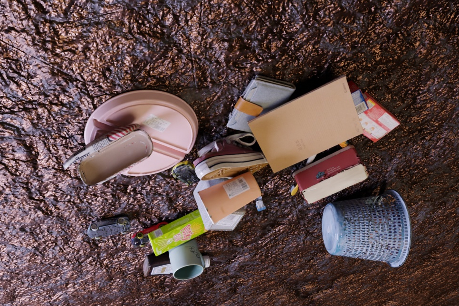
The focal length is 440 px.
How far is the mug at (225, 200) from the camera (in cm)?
93.8
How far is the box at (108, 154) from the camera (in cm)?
81.3
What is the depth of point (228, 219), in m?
0.998
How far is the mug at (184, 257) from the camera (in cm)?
120.5
